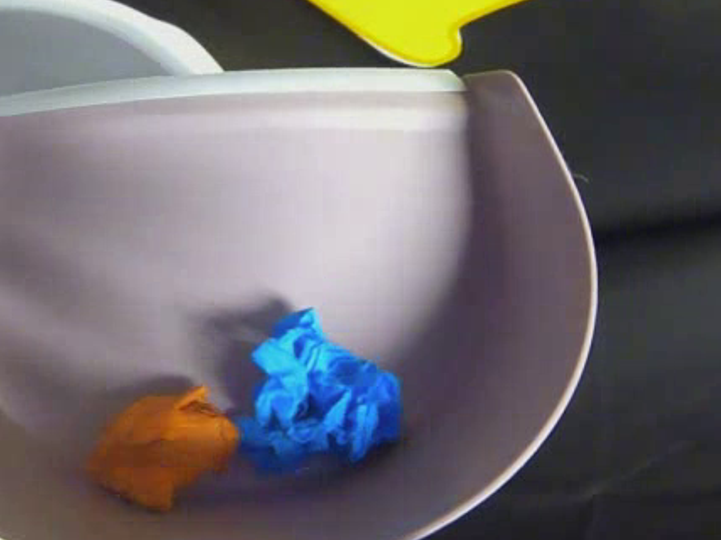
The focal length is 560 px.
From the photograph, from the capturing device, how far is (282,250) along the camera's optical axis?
0.527ft

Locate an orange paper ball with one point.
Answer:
(156, 448)

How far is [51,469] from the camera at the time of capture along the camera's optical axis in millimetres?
120

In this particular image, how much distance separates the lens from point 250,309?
0.515 ft

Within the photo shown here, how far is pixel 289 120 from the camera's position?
15.8cm

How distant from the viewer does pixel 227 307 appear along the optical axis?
156 mm

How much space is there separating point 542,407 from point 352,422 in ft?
0.171

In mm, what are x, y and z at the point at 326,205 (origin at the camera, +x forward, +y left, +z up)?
(163, 10, 22)

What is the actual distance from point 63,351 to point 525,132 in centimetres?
16.3

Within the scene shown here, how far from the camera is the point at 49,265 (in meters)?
0.143

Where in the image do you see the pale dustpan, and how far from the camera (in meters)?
[215,215], 0.156 meters

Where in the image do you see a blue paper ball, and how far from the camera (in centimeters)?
(316,402), 14.7 centimeters

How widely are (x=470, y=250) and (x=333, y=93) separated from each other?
0.070m

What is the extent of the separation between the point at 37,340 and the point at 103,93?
0.291 feet

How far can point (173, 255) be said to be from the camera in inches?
6.02

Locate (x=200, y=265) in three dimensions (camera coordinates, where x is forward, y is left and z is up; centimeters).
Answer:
(15.5, 4.7, 0.1)

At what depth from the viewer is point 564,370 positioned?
131mm
